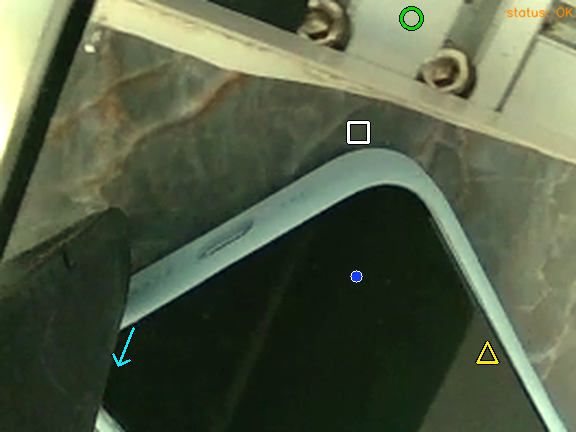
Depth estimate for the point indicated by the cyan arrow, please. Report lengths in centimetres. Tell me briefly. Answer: About 15.9 centimetres.
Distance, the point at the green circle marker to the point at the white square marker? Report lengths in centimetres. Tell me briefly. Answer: Around 2.7 centimetres, point to point.
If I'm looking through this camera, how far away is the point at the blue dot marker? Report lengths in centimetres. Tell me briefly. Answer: The point at the blue dot marker sits about 16.0 centimetres away.
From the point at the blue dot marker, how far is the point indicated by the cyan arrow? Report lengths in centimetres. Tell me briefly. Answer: Estimated: 4.5 centimetres.
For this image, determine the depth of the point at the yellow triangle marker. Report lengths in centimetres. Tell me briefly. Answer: I'd say 17.4 centimetres.
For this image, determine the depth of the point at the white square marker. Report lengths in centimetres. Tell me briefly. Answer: The point at the white square marker sits about 15.9 centimetres away.
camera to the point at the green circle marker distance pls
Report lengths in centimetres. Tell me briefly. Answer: Roughly 16.6 centimetres.
